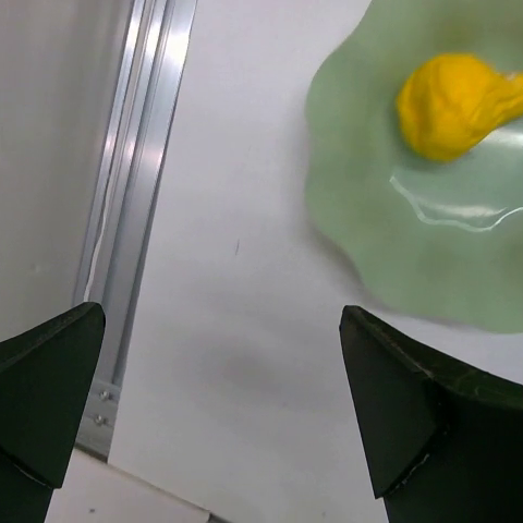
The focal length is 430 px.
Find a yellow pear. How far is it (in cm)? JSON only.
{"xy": [454, 100], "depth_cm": 25.0}
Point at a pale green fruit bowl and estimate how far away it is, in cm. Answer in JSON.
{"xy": [476, 240], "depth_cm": 30.2}
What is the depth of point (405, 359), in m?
0.094
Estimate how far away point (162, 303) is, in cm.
38.8
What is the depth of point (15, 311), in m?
0.384
